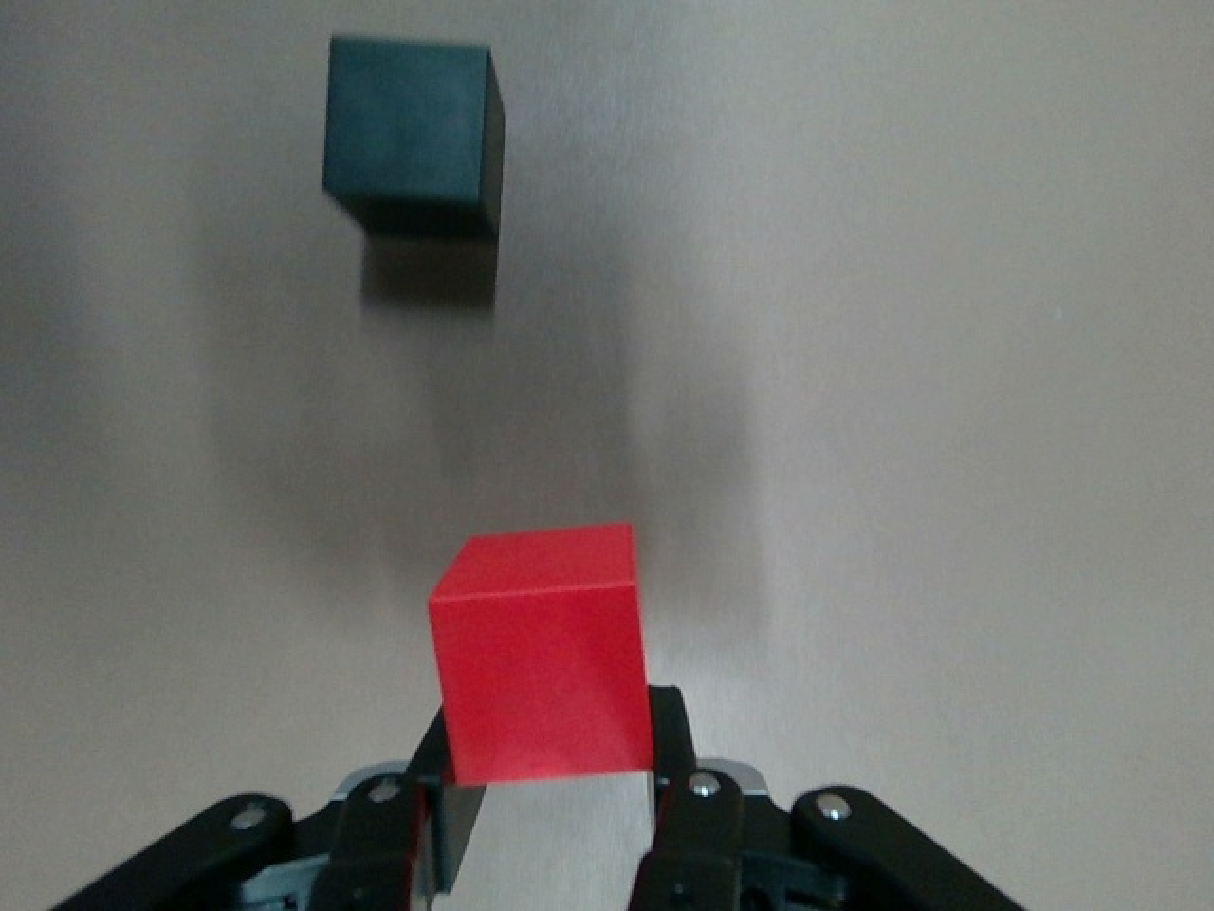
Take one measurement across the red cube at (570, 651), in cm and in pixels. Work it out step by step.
Actual size ≈ 3.3 cm
Edge pixels: (438, 664), (642, 645)
Size in the image = √((642 - 438)² + (664 - 645)²) = 205 px
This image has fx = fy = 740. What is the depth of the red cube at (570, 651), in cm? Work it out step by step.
Depth = focal length × actual size / size in the image = 740 × 3.3 / 205 = 11.9 cm
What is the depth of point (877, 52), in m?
0.191
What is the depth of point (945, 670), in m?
0.196
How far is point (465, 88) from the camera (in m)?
0.150
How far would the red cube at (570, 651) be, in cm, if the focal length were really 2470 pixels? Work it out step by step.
Depth = focal length × actual size / size in the image = 2470 × 3.3 / 205 = 39.8 cm
